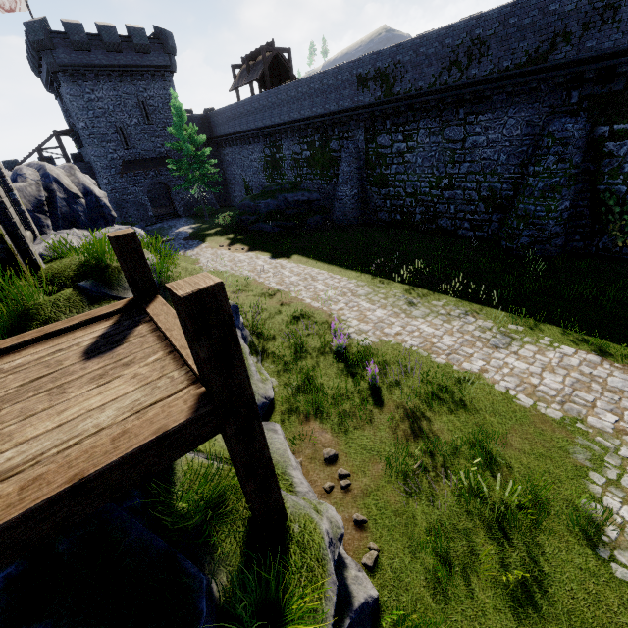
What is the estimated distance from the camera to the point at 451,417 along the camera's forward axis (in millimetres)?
7164

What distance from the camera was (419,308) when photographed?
1180cm

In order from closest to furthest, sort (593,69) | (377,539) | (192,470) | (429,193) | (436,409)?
(192,470), (377,539), (436,409), (593,69), (429,193)

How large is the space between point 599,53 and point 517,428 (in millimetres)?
14940

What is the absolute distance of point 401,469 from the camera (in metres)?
6.09

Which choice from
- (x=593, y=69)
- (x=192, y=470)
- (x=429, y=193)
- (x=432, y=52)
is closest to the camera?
(x=192, y=470)

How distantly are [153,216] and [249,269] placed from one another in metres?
24.3

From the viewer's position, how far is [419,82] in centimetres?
1747

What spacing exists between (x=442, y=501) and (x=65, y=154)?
43375mm

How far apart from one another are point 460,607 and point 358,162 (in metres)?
24.3

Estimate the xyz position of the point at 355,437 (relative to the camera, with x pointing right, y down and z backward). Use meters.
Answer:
(0.93, 2.74, -6.99)

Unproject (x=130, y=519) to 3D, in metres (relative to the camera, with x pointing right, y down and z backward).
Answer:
(-1.91, 2.14, -3.26)

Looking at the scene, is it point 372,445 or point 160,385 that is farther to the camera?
point 372,445

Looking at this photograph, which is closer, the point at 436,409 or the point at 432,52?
the point at 436,409

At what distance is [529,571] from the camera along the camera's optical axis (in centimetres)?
461

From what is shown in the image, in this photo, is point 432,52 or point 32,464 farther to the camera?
point 432,52

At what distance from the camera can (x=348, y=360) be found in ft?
30.8

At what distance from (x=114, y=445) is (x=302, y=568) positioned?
2586 millimetres

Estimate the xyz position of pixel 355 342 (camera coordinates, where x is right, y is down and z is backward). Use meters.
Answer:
(1.35, 0.94, -10.16)

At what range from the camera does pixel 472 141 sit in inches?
669

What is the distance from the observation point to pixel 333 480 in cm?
618

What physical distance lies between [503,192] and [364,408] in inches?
609

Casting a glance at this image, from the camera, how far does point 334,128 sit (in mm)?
24031
